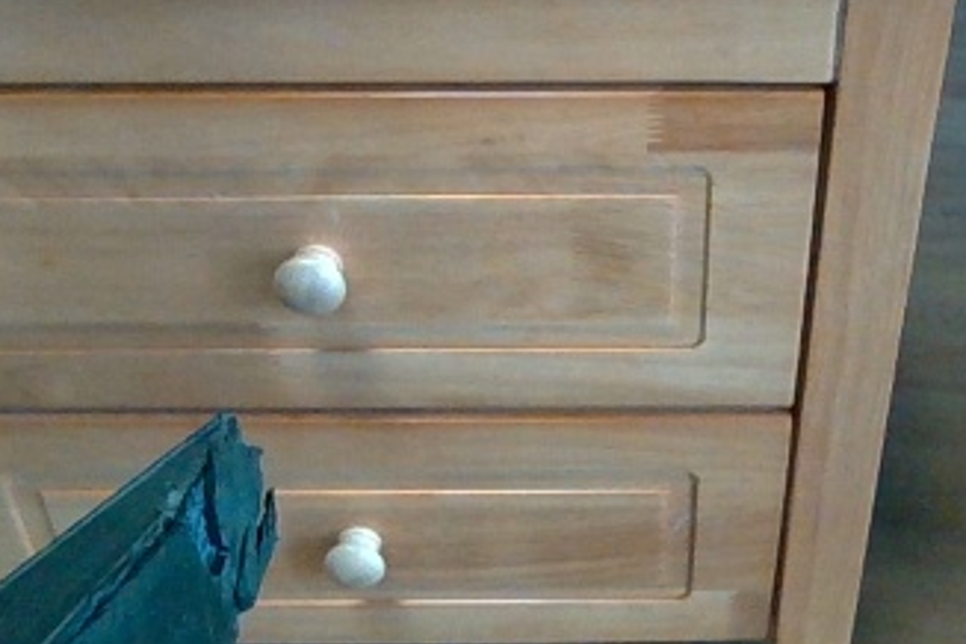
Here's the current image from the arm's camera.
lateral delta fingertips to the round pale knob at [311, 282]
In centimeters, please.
11.7 centimeters to the left
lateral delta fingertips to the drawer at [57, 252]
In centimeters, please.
21.4 centimeters to the left
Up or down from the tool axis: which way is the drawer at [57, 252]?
down
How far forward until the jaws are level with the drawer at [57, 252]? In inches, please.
11.2 inches
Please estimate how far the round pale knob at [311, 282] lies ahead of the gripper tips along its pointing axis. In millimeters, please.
271 millimeters
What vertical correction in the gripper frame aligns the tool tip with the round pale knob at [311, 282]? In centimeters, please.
17.3 centimeters down
